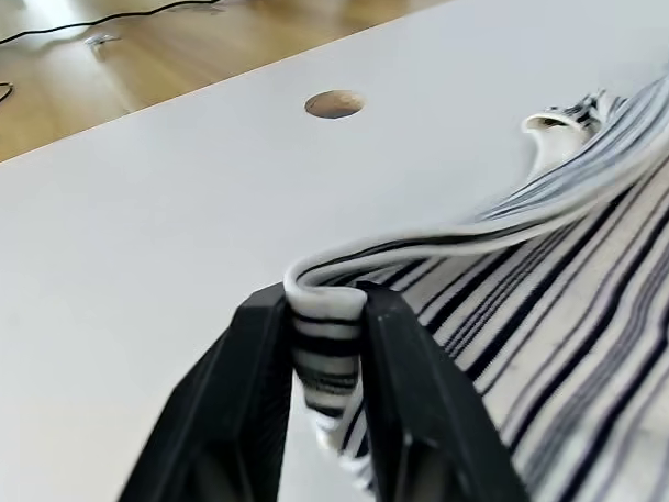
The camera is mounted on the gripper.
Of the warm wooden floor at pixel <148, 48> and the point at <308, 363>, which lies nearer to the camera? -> The point at <308, 363>
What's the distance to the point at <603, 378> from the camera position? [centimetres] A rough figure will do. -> ~12 cm
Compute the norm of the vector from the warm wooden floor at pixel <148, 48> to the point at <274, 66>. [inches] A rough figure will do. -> ~8 in
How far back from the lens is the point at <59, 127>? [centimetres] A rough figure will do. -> ~32 cm
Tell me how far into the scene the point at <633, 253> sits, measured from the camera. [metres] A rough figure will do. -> ~0.15 m
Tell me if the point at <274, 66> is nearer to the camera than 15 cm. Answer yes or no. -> No
